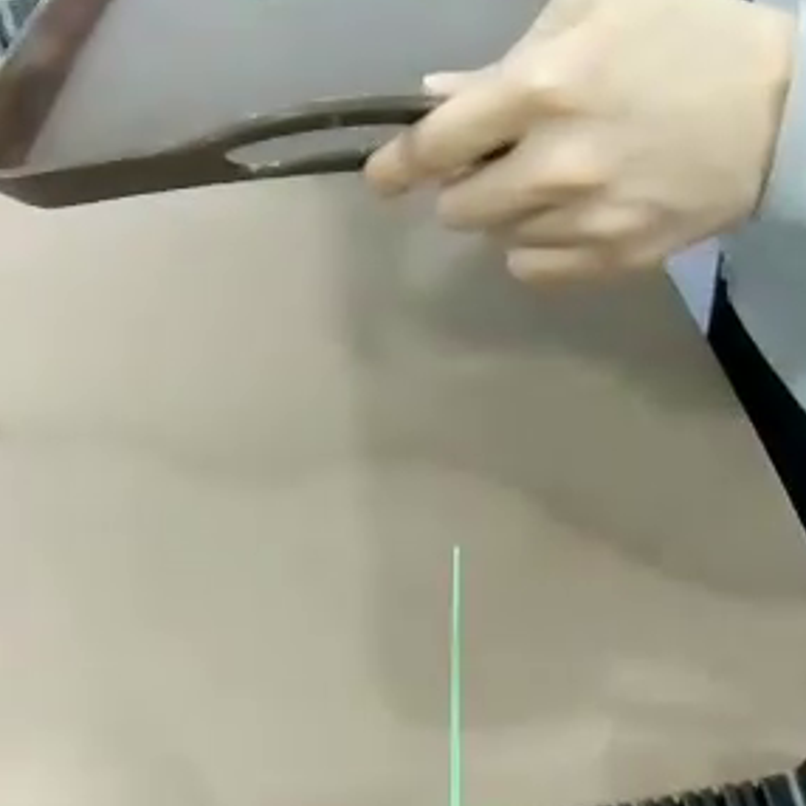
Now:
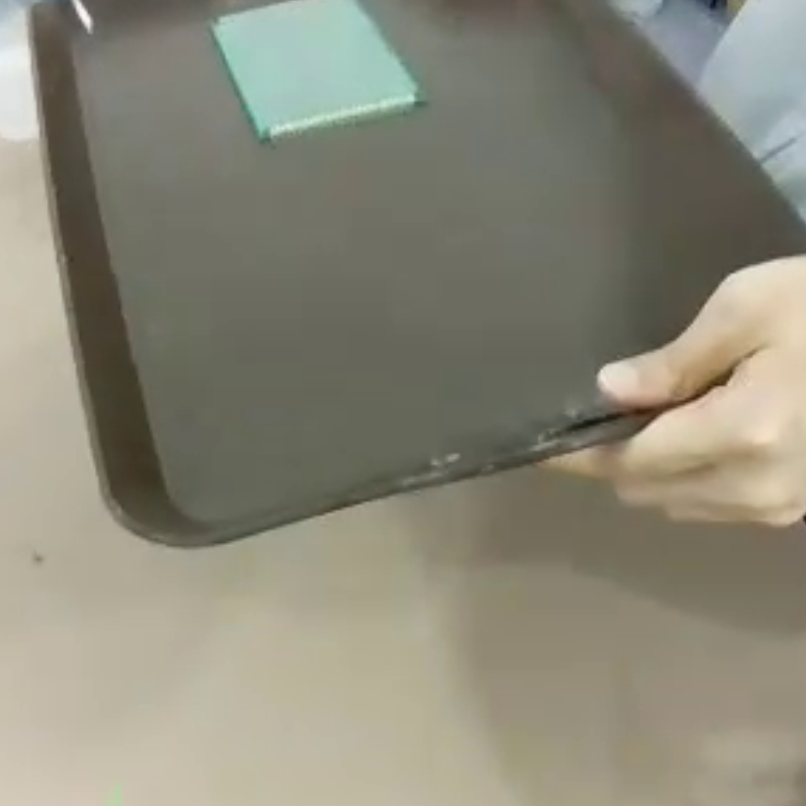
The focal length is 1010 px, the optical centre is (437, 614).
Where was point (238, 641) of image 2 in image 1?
[142, 520]
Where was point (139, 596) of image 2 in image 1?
[69, 470]
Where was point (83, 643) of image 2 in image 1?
[2, 503]
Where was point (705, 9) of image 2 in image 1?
out of view
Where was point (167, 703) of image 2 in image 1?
[55, 565]
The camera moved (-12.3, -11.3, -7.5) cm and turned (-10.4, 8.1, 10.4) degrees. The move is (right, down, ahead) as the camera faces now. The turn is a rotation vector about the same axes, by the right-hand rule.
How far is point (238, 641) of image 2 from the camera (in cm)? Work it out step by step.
In image 1: (142, 520)
Lens distortion: too large to triangulate
Depth by eye ≈ 52.7 cm
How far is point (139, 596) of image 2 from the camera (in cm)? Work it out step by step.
In image 1: (69, 470)
Lens distortion: too large to triangulate
Depth by eye ≈ 54.0 cm
